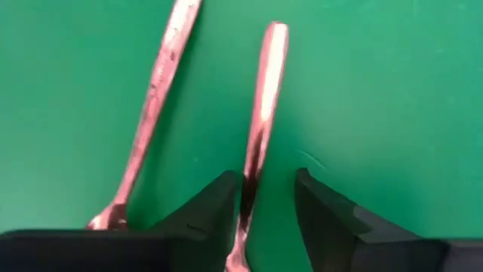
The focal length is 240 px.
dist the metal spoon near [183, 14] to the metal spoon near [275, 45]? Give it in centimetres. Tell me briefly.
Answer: Best guess: 3.5cm.
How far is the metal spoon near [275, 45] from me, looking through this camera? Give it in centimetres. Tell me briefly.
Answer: Depth: 8.9cm.
